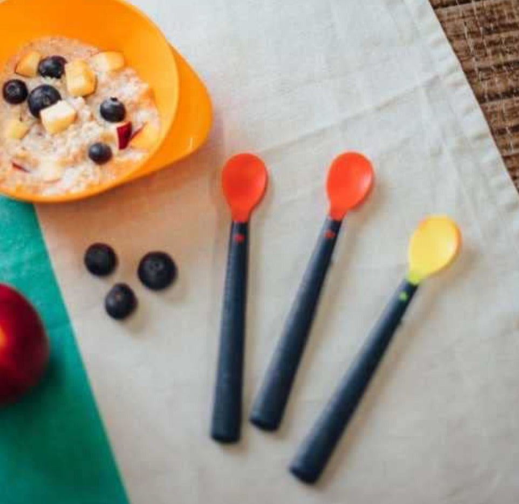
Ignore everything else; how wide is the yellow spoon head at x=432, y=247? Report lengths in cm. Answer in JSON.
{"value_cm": 2.4}
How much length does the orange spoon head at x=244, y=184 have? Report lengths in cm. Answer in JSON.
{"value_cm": 3.5}
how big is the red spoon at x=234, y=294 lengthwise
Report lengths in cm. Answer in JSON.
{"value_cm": 14.2}
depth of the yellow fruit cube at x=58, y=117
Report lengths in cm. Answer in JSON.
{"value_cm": 57.4}
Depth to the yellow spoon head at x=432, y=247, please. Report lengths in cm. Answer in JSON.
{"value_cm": 56.3}
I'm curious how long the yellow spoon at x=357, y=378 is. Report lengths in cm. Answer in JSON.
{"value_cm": 14.5}
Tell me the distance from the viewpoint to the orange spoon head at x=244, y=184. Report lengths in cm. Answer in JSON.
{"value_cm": 57.8}
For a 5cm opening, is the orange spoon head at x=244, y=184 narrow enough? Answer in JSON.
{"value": true}
